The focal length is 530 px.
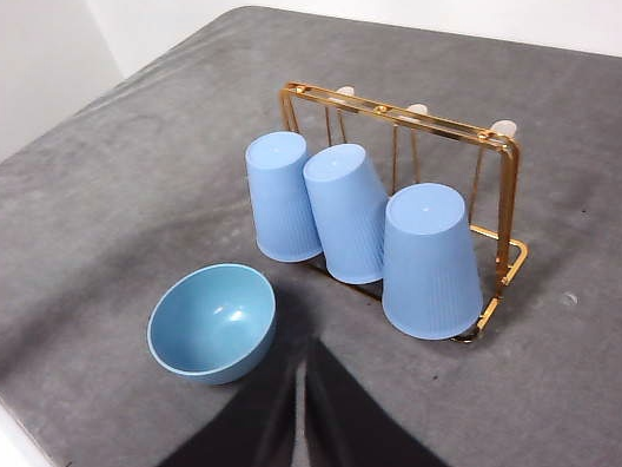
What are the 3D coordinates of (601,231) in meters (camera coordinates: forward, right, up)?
(0.517, 0.277, 0.002)

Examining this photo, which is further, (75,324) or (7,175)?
(7,175)

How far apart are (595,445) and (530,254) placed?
0.602ft

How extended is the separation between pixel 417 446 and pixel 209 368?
44.8 cm

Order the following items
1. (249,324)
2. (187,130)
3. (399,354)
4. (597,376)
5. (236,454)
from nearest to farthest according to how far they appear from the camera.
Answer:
(236,454) < (597,376) < (399,354) < (249,324) < (187,130)

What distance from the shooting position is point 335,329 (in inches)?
20.13

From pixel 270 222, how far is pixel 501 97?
0.376m

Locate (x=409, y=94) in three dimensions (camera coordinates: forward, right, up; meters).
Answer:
(0.742, 0.137, 0.193)

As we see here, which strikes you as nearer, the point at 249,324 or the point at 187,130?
the point at 249,324

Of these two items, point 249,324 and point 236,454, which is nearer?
point 236,454

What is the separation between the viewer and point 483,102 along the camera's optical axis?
2.274 feet

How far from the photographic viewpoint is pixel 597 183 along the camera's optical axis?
1.834 feet

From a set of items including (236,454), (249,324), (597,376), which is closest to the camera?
(236,454)

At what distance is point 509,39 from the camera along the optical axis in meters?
0.779

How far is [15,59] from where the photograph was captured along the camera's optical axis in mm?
1459

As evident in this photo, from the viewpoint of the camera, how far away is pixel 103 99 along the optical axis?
0.950m

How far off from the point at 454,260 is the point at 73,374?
40.0 cm

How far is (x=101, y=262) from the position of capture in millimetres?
652

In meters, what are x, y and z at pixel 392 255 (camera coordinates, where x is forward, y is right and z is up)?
(0.405, 0.062, -0.017)

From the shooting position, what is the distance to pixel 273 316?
0.475 m

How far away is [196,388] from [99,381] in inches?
4.22

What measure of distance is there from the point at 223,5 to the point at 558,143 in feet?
2.669

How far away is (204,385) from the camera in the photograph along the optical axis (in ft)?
1.645
